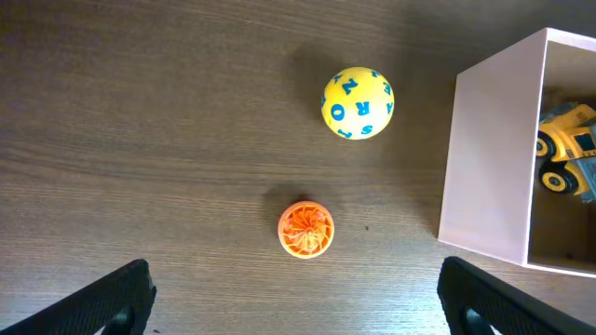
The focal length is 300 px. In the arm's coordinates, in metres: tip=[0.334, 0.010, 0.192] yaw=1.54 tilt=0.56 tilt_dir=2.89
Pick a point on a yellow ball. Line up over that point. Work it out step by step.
Yellow ball: at (357, 103)
Where the gripper would land: (269, 219)
Gap right in the image ≈ 0.068 m
Gap up in the image ≈ 0.101 m
Image right, in the arm's axes = (cos(yaw), sin(yaw)) = (cos(1.54), sin(1.54)) = (0.031, 1.000)
Image up, in the arm's axes = (-sin(yaw), cos(yaw)) = (-1.000, 0.031)
Move = gap right × image right + gap up × image up = 0.068 × (0.031, 1.000) + 0.101 × (-1.000, 0.031) = (-0.099, 0.071) m
Target = tip + move = (0.334, 0.010) + (-0.099, 0.071) = (0.235, 0.081) m
Distance to move = √((-0.099)² + 0.071²) = 0.122 m
Already lined up (within 0.02 m)? 0.122 ≥ 0.02, so no
